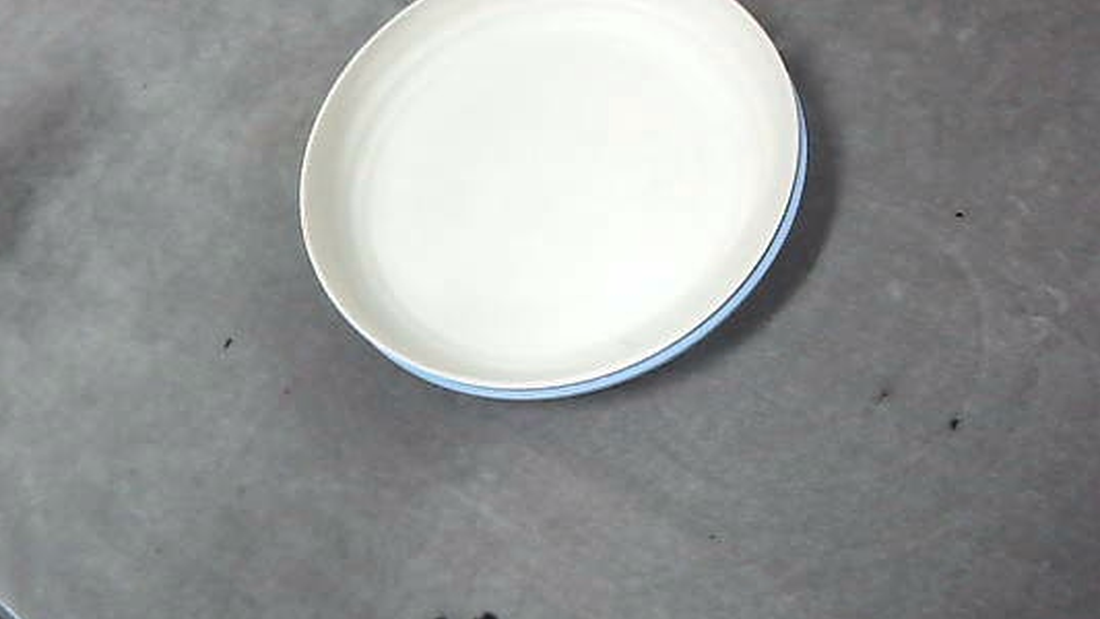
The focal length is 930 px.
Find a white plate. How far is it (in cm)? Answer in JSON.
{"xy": [552, 166], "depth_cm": 40.4}
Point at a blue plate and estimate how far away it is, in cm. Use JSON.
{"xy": [783, 227], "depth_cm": 33.9}
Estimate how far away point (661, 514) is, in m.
0.34
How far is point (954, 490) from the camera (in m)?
0.31
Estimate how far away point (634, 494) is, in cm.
34.7
